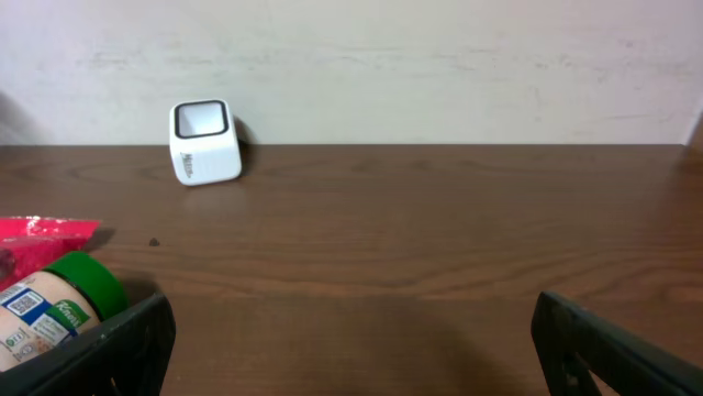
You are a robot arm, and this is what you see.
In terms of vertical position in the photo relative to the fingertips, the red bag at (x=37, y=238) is further up.
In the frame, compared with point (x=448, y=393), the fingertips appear higher.
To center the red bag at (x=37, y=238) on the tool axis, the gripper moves 0.30 m to the left and 0.11 m down.
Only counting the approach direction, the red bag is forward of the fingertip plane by 0.22 m.
